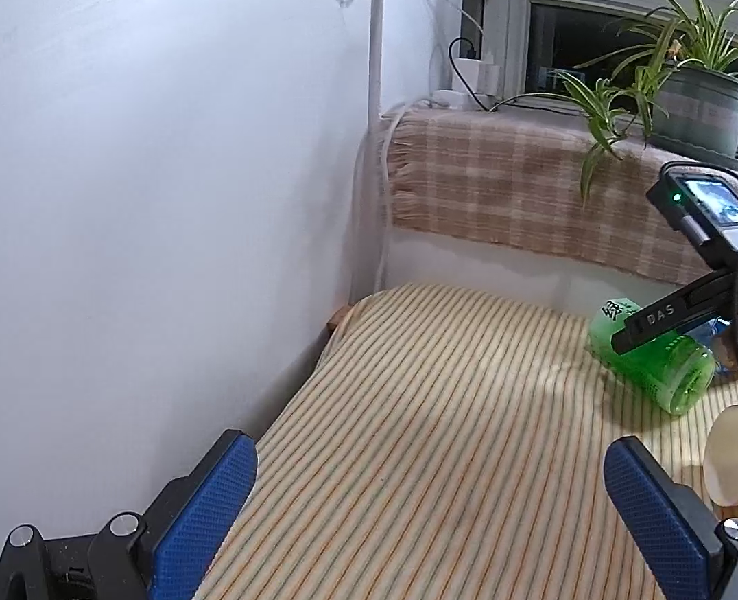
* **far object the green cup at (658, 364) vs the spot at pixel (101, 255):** The green cup at (658, 364).
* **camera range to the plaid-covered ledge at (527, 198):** 0.413 m.
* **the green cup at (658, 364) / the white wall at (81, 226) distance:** 0.422 m.
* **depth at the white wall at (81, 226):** 0.202 m.
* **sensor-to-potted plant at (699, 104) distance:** 0.345 m.
